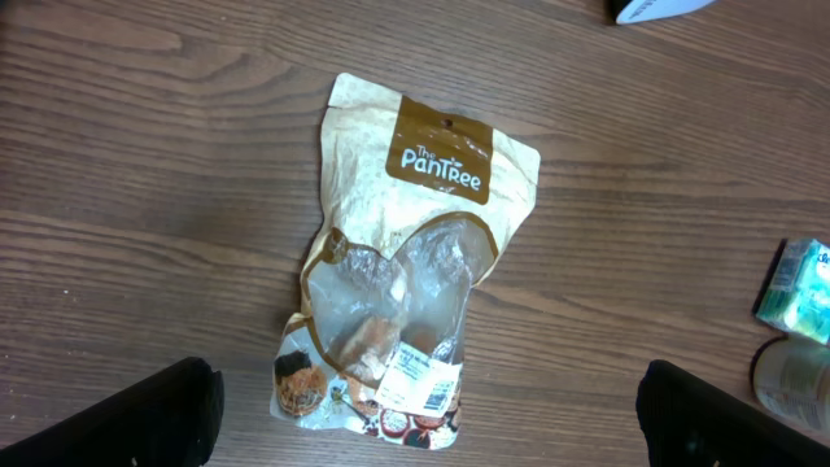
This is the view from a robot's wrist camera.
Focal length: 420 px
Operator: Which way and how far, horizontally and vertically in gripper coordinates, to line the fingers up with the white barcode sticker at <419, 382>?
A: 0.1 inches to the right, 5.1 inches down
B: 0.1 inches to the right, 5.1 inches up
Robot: A
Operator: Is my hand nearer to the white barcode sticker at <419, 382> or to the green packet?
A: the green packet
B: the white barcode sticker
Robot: B
